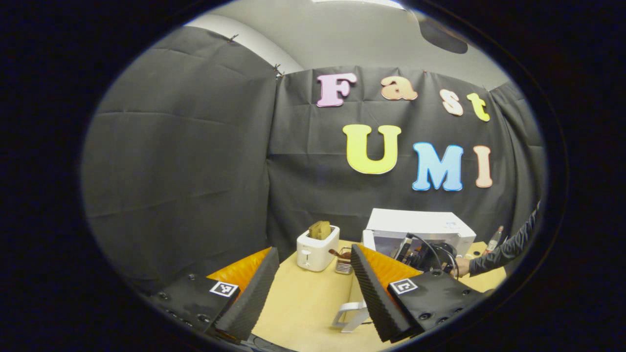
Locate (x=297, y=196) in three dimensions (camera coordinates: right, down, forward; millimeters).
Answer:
(-100, 122, 976)

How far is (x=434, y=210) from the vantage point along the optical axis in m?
0.732

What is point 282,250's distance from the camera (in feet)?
3.391

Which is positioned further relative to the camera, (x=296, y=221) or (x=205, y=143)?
(x=296, y=221)

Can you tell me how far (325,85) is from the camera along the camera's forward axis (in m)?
0.968

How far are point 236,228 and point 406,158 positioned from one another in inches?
42.35

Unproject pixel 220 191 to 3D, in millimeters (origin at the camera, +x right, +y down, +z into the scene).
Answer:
(-468, 70, 693)

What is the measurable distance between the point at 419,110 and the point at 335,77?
2.217 feet

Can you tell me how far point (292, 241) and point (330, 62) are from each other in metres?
2.989

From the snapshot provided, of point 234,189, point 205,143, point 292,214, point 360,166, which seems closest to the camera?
point 205,143

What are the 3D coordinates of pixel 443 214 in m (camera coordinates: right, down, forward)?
(0.640, 0.195, 0.546)

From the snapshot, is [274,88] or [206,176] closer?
[206,176]

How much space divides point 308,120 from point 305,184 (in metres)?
0.481

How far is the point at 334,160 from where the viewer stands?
91.1 centimetres

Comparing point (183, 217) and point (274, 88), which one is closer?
point (183, 217)

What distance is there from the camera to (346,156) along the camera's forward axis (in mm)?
894

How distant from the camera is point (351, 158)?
0.885 metres

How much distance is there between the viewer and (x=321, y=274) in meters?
0.553

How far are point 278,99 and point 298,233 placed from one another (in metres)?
1.119

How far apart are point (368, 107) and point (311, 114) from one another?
38.4 centimetres

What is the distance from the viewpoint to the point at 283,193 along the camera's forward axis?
3.236 feet

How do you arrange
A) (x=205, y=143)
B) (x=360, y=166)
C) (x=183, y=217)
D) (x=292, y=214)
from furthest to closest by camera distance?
(x=292, y=214) > (x=360, y=166) > (x=205, y=143) > (x=183, y=217)

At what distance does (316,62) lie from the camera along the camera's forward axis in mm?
2061
